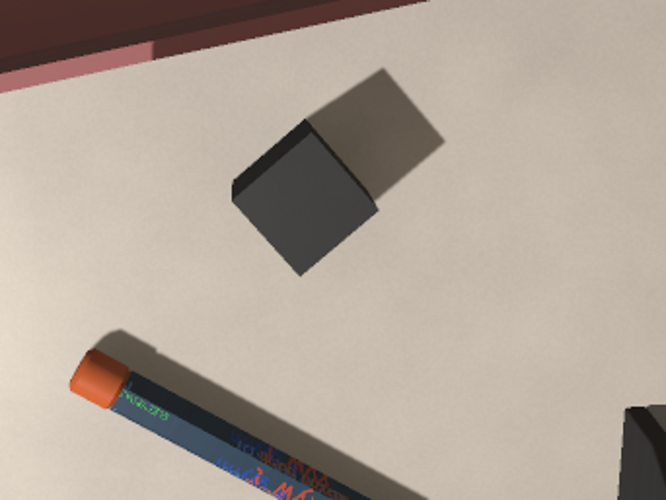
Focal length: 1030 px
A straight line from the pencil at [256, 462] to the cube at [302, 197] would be 6.1 centimetres long.
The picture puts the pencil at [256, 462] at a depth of 22.2 centimetres.
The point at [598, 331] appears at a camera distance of 23.1 centimetres.
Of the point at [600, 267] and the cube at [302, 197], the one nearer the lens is the cube at [302, 197].
